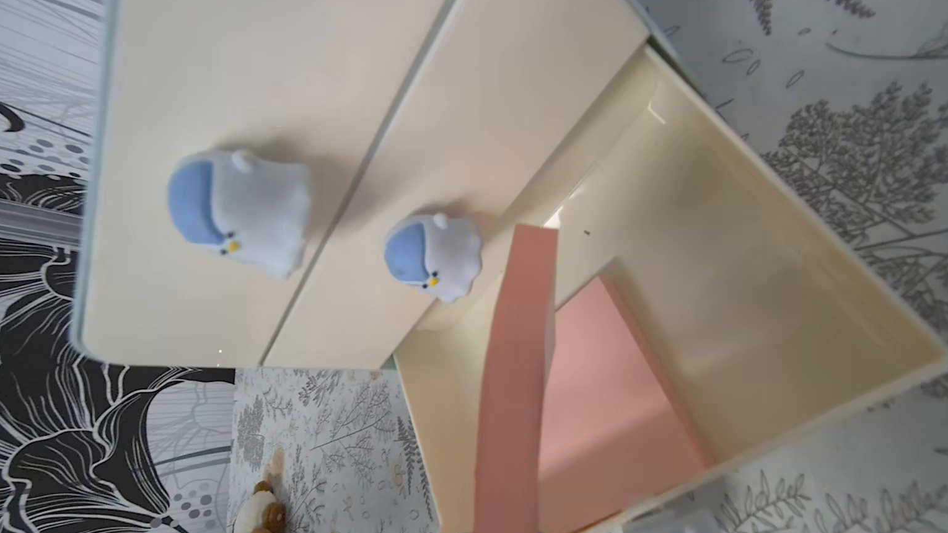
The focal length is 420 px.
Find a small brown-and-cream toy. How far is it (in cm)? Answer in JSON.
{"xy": [258, 529], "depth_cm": 41.1}
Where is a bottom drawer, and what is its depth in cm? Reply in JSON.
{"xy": [783, 338], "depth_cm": 13.5}
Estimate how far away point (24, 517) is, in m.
0.517
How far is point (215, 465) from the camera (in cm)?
66.3
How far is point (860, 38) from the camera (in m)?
0.128
